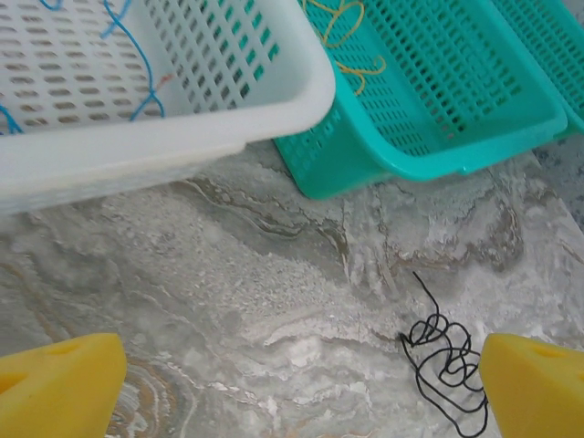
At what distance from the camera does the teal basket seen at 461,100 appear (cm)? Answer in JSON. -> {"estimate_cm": 35.9}
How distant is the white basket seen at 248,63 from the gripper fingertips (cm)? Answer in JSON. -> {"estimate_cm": 15.7}
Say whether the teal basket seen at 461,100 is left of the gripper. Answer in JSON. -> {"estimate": false}
